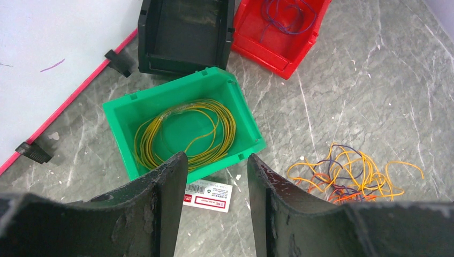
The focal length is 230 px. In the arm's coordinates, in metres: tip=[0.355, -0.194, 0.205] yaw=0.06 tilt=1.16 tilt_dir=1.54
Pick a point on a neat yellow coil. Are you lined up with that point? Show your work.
Neat yellow coil: pixel (149, 159)
Going straight down, the gripper lands at: (199, 171)
Error right in the picture ≈ -0.063 m
Error up in the picture ≈ 0.020 m
Picture right, in the arm's axes = (cos(yaw), sin(yaw)) = (cos(0.06), sin(0.06)) = (0.998, 0.060)
Picture up, in the arm's axes = (-sin(yaw), cos(yaw)) = (-0.060, 0.998)
Move = error right × picture right + error up × picture up = -0.063 × (0.998, 0.060) + 0.020 × (-0.060, 0.998) = (-0.064, 0.016) m
New position = tip + move = (0.355, -0.194) + (-0.064, 0.016) = (0.291, -0.178) m
Distance to move = √((-0.064)² + 0.016²) = 0.066 m
Lined up (within 0.02 m)? 0.066 ≥ 0.02, so no
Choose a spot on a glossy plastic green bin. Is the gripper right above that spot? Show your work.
Glossy plastic green bin: pixel (212, 84)
Going straight down, the gripper lands at: (199, 171)
Error right in the picture ≈ 0.015 m
Error up in the picture ≈ 0.121 m
Picture right, in the arm's axes = (cos(yaw), sin(yaw)) = (cos(0.06), sin(0.06)) = (0.998, 0.060)
Picture up, in the arm's axes = (-sin(yaw), cos(yaw)) = (-0.060, 0.998)
Move = error right × picture right + error up × picture up = 0.015 × (0.998, 0.060) + 0.121 × (-0.060, 0.998) = (0.008, 0.122) m
New position = tip + move = (0.355, -0.194) + (0.008, 0.122) = (0.363, -0.072) m
Distance to move = √(0.008² + 0.122²) = 0.122 m
Lined up (within 0.02 m)? 0.122 ≥ 0.02, so no
